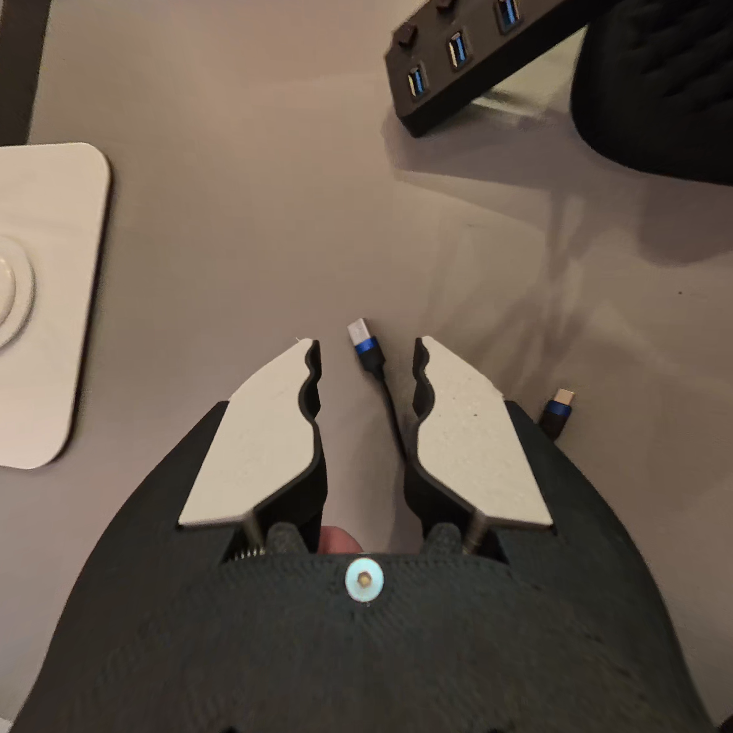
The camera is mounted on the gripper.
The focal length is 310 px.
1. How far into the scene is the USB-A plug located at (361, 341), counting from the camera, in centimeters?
17.2 cm
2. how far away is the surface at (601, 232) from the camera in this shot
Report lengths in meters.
0.164 m
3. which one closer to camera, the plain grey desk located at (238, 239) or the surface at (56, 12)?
the plain grey desk located at (238, 239)
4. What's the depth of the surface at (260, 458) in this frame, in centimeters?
7.3 cm
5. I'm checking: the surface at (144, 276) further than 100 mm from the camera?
yes
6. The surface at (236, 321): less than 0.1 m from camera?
no
